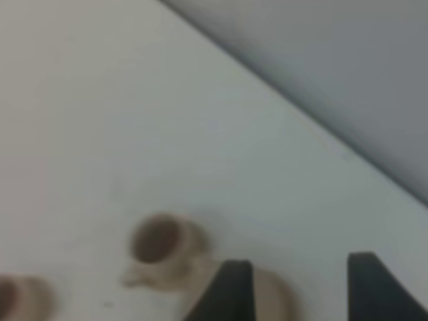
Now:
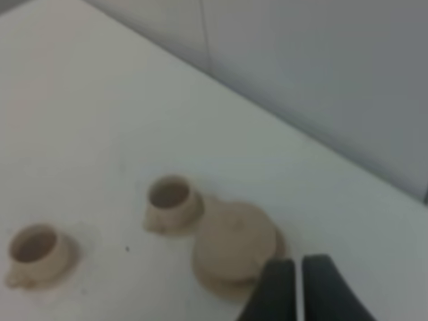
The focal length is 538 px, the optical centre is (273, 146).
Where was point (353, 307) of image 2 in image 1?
on the gripper
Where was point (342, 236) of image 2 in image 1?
hidden
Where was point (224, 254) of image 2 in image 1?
out of view
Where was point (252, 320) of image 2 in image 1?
on the gripper
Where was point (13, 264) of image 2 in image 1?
out of view
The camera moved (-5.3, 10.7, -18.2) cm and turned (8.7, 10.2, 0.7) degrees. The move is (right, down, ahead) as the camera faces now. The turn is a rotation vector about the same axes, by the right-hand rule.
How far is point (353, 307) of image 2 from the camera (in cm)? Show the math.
Same point in image 1: it moves with the camera, so can't triangulate
Depth by eye ≈ 9.3 cm
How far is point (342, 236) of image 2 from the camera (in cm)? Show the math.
Same point in image 1: hidden, so can't triangulate
Depth by eye ≈ 63.6 cm
